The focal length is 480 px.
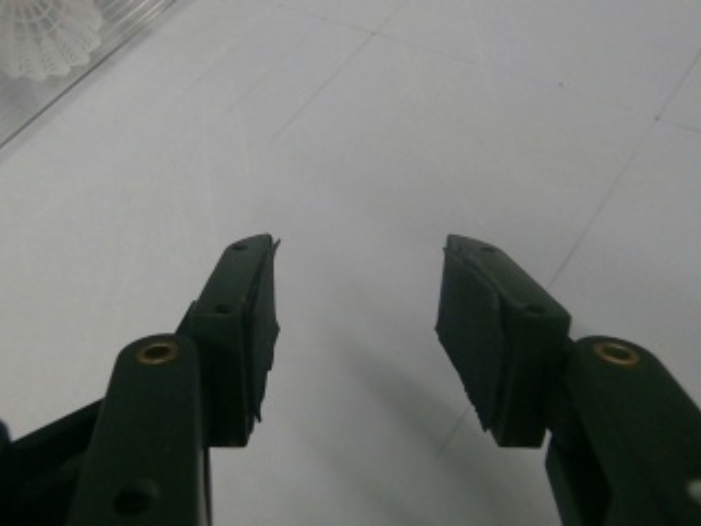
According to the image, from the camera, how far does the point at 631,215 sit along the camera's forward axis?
154mm

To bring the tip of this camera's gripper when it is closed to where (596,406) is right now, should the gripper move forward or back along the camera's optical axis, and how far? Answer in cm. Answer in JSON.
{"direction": "back", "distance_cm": 5.0}

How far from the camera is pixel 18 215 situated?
0.662ft

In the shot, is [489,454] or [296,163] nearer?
[489,454]

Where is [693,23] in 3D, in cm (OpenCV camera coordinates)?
(13.0, -9.2, 18.9)

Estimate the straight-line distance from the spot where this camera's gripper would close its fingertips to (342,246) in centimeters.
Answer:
5.4

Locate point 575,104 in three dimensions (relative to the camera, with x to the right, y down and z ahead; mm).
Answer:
(82, -58, 179)

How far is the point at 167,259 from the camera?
0.175 m

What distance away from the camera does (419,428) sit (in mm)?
133

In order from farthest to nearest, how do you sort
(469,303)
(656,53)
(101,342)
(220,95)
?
(220,95) → (656,53) → (101,342) → (469,303)

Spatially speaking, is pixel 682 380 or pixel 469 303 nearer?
pixel 469 303

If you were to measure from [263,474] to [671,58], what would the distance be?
203 millimetres

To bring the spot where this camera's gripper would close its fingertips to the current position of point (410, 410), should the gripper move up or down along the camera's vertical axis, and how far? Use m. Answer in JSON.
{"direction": "down", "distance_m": 0.035}

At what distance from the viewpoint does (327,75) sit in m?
0.211

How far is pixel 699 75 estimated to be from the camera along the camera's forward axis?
0.579 ft

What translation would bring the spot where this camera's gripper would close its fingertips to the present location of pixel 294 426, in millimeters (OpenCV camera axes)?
(-18, 41, 25)

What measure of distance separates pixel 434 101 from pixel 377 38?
0.167 feet

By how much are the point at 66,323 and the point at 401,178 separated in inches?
5.30

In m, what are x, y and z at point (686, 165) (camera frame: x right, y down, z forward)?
(0.108, -0.031, 0.159)

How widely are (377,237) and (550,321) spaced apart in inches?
3.75

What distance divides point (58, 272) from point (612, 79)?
22.5 cm

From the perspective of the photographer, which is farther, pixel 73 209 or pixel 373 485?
pixel 73 209

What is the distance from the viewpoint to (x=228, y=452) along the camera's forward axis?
137 mm

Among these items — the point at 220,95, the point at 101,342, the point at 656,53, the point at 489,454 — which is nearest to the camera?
the point at 489,454

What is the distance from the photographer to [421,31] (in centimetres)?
21.5

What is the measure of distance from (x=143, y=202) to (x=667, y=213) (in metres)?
0.188

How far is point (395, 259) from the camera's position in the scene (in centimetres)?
15.9
